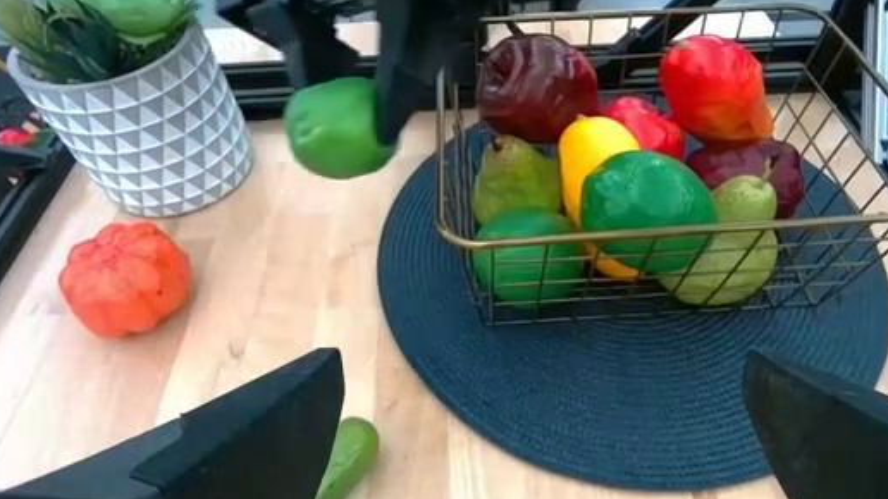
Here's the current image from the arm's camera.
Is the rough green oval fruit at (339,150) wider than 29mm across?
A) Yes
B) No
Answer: A
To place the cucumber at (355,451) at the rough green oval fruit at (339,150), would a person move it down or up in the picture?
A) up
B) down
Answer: A
